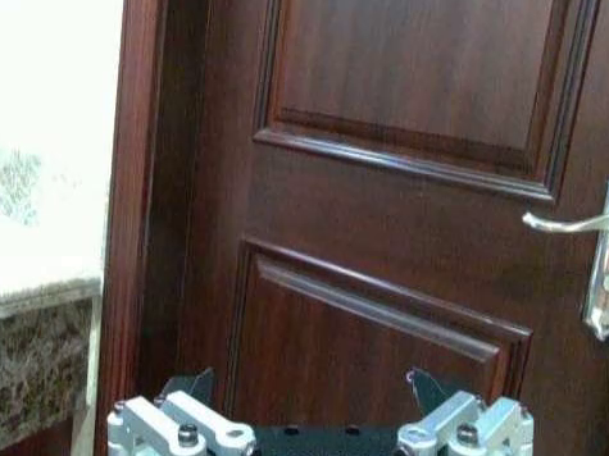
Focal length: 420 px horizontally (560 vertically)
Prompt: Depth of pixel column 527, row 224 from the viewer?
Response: 0.513 m

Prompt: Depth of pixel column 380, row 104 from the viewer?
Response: 0.629 m

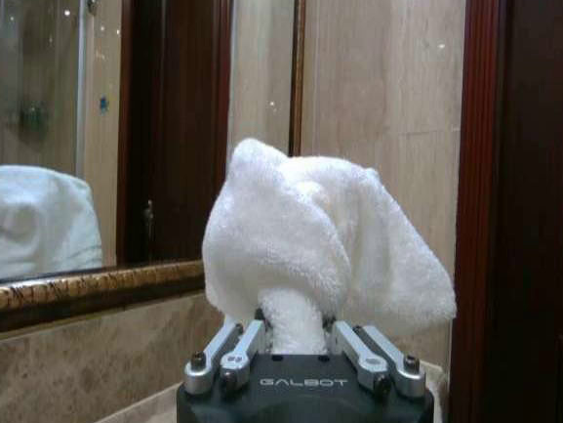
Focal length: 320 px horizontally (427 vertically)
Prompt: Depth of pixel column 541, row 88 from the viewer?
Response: 0.724 m

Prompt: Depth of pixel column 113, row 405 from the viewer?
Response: 0.500 m

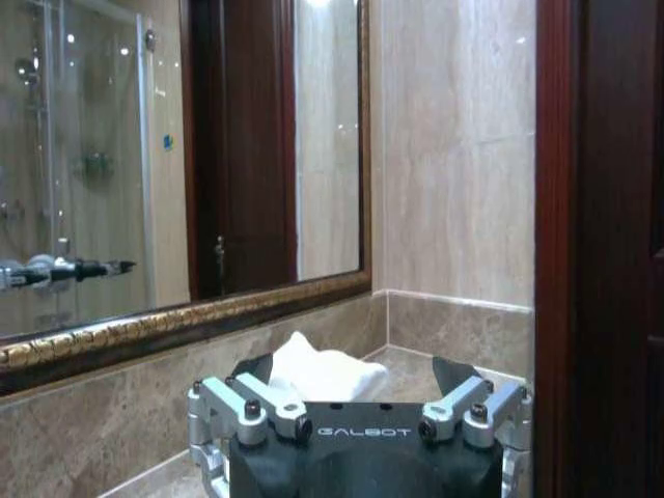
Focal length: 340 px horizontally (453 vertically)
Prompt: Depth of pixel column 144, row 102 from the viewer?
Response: 1.852 m

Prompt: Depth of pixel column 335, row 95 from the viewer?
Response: 1.100 m

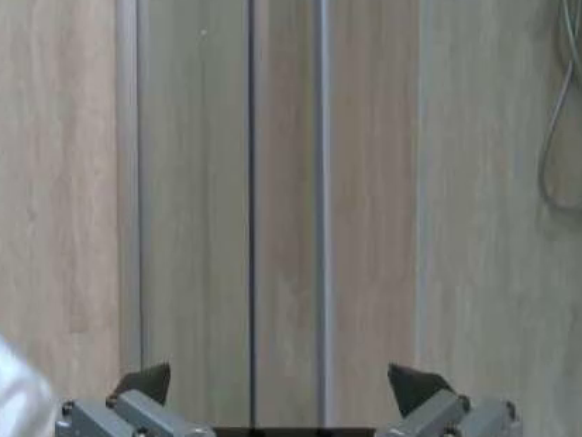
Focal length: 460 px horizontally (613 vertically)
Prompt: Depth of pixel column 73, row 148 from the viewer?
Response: 0.790 m

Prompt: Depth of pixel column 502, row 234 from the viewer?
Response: 1.184 m

